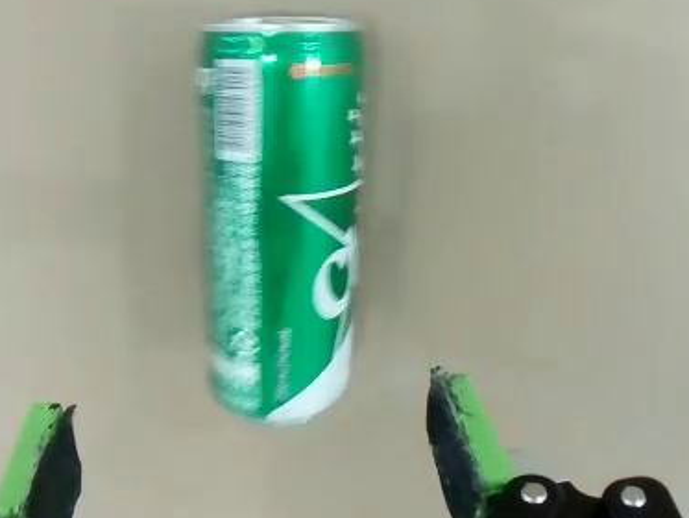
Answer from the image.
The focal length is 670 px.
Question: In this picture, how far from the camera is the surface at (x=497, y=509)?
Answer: around 4.0 in

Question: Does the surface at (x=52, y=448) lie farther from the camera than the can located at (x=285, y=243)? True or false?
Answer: false

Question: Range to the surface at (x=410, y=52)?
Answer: around 8.9 in

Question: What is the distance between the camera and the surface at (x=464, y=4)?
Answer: around 8.6 in

